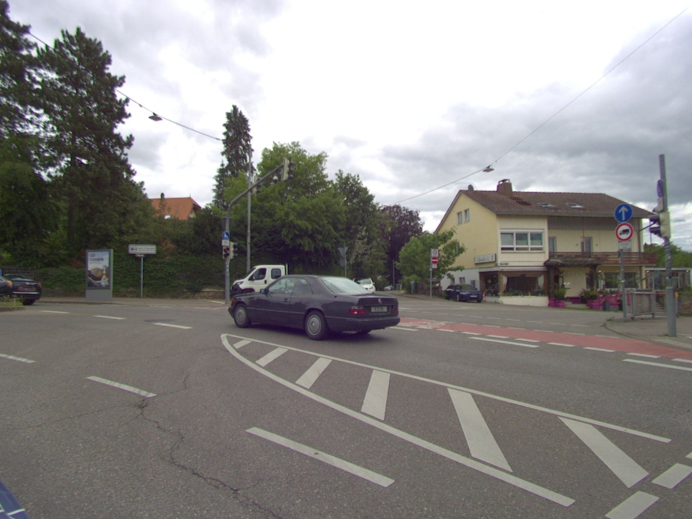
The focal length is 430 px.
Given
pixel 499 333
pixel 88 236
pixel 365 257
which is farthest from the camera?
pixel 365 257

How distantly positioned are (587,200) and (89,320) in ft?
140

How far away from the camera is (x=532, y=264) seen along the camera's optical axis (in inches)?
1420

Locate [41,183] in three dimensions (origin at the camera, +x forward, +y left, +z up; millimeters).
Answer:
(24008, 17422, 4228)

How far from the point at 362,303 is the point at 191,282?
70.0 ft

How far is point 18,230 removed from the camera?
23.6 m

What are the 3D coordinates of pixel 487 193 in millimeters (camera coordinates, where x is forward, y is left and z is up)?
(41287, -13143, 5965)

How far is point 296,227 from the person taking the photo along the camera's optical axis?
91.4ft

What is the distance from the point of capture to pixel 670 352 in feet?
26.9

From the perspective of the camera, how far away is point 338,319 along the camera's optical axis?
8504mm

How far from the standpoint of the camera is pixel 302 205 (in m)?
28.8

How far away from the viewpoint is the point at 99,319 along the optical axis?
12.7 metres

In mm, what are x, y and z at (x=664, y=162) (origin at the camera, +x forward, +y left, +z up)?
(10704, -7563, 2252)

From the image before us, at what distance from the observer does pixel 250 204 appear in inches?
1168

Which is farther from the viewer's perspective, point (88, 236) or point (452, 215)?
point (452, 215)

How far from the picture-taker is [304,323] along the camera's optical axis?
9.28 m

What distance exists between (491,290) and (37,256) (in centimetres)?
3281

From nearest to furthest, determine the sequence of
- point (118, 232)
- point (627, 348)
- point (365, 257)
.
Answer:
1. point (627, 348)
2. point (118, 232)
3. point (365, 257)

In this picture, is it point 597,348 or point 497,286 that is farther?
point 497,286

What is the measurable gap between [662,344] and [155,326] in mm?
11482

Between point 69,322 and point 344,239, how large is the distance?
23.8 m

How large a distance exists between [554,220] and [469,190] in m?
7.93

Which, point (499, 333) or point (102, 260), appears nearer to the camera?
point (499, 333)
